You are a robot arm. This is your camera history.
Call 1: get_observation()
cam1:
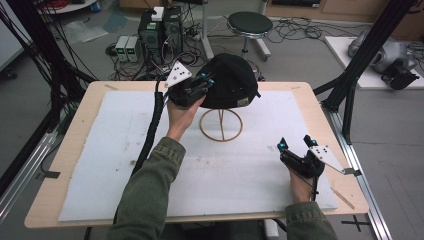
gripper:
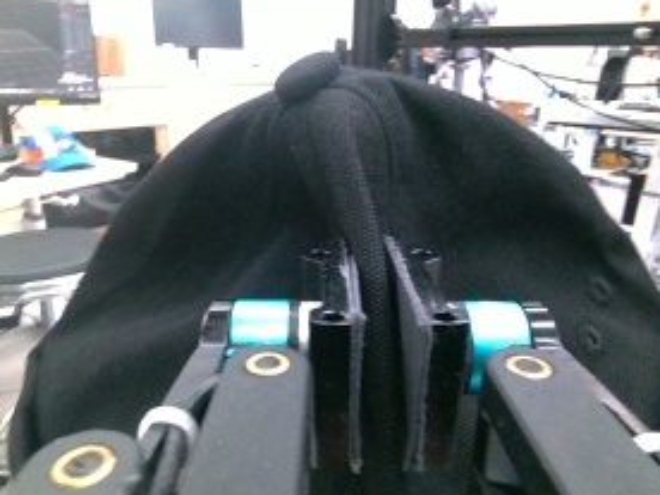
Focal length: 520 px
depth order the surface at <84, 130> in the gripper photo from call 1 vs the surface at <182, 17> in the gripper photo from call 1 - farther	surface at <182, 17> in the gripper photo from call 1
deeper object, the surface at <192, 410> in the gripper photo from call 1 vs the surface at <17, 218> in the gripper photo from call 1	surface at <17, 218> in the gripper photo from call 1
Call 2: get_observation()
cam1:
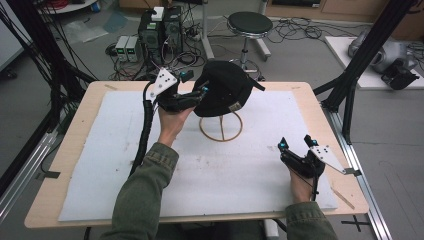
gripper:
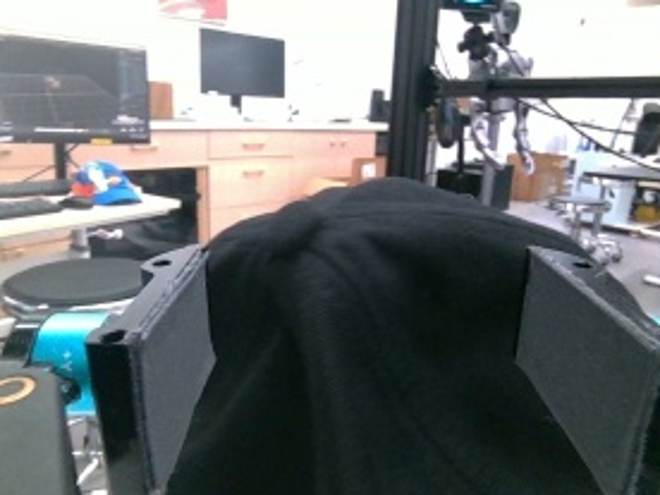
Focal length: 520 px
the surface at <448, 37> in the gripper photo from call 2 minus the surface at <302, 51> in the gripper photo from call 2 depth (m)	-2.28
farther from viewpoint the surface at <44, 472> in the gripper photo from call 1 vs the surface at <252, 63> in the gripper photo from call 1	surface at <252, 63> in the gripper photo from call 1
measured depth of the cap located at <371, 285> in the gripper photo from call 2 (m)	0.13
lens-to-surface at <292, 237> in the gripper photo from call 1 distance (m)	0.12
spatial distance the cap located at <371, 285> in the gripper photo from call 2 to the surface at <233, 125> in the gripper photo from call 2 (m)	2.87
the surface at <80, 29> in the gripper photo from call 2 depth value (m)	2.71
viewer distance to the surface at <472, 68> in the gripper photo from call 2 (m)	1.26
